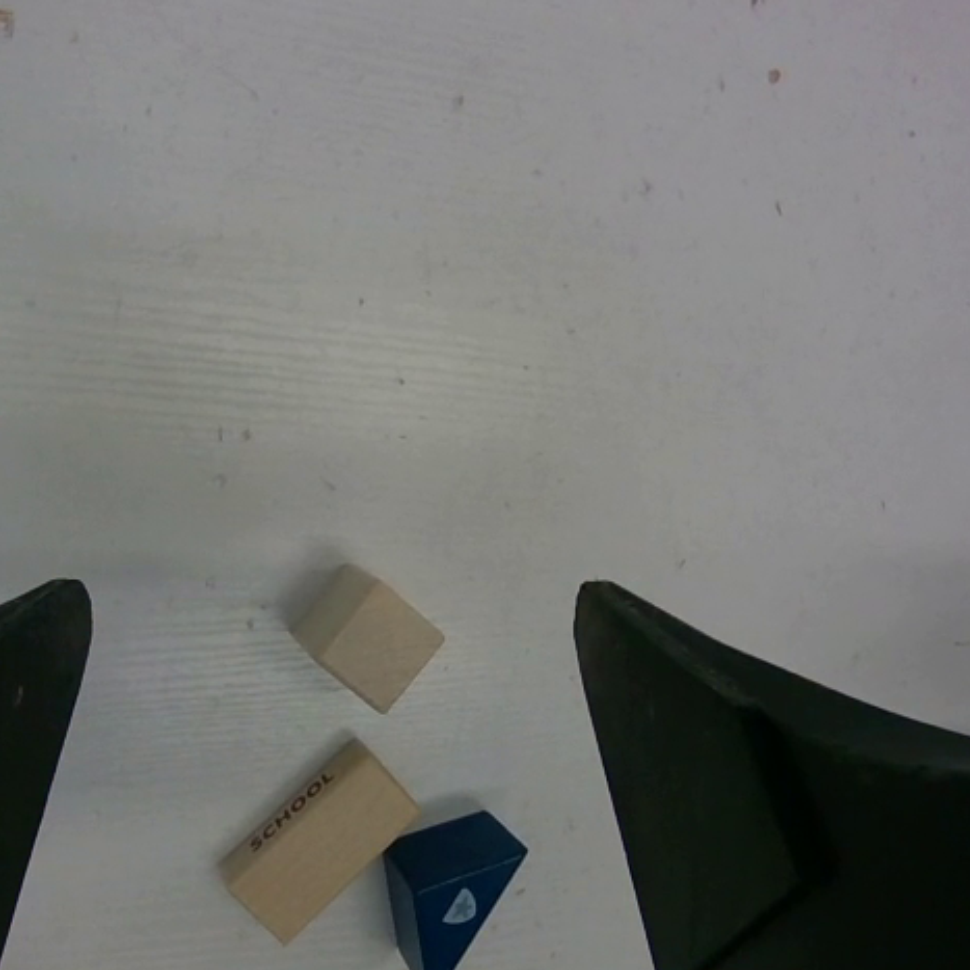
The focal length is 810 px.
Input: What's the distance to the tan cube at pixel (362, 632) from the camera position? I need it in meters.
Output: 0.233 meters.
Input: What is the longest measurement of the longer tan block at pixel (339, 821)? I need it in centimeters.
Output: Roughly 5.9 centimeters.
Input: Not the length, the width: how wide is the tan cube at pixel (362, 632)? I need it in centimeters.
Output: Something like 3.7 centimeters.
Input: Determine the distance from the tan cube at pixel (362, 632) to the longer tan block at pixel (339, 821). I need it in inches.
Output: About 2.6 inches apart.
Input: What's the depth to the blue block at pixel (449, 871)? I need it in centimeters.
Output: The blue block at pixel (449, 871) sits about 25.5 centimeters away.
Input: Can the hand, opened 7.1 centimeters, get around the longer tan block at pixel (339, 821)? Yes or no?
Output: Yes
